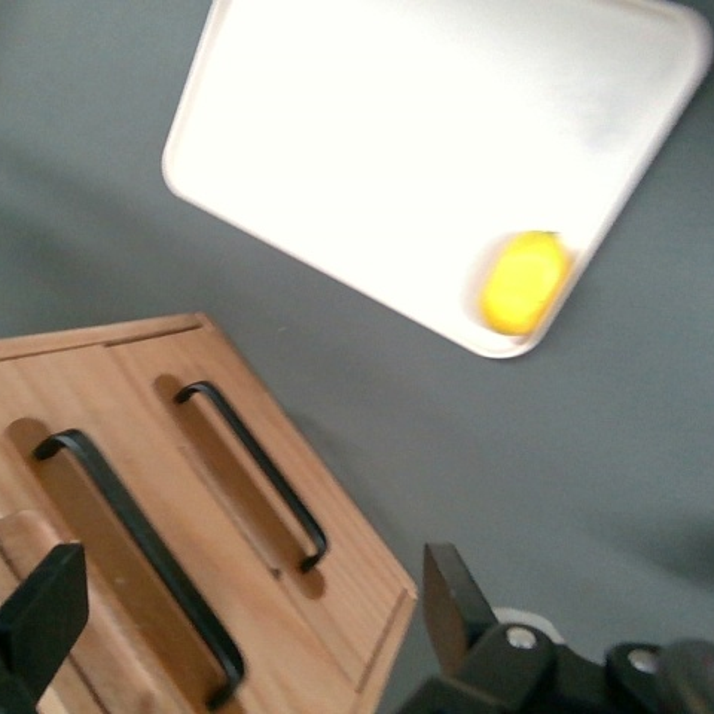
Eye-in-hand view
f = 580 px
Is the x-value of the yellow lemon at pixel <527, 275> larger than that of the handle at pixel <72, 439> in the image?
yes

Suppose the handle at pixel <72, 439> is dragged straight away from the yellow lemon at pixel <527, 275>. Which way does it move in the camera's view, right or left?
left

